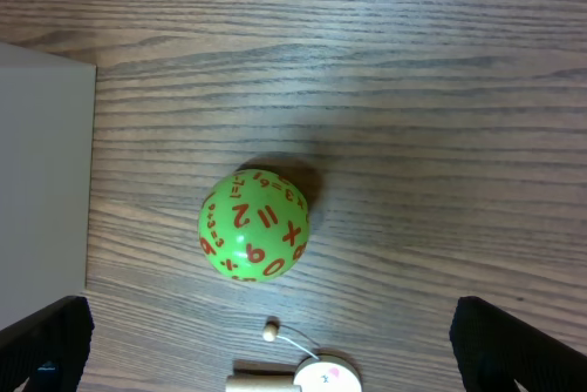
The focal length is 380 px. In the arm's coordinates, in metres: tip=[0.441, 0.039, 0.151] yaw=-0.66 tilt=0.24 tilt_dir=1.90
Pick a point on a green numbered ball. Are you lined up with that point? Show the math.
Green numbered ball: at (254, 205)
Going straight down, the gripper lands at: (316, 163)
Error right in the picture ≈ -0.026 m
Error up in the picture ≈ -0.010 m
Picture right, in the arm's axes = (cos(yaw), sin(yaw)) = (cos(-0.66), sin(-0.66)) = (0.790, -0.613)
Picture up, in the arm's axes = (-sin(yaw), cos(yaw)) = (0.613, 0.790)
Move = error right * picture right + error up * picture up = -0.026 * (0.790, -0.613) + (-0.010) * (0.613, 0.790) = (-0.027, 0.008) m
Target = tip + move = (0.441, 0.039) + (-0.027, 0.008) = (0.414, 0.047) m
Length of the move = sqrt((-0.027)^2 + 0.008^2) = 0.028 m
Lined up (within 0.02 m)? 0.028 >= 0.02, so no
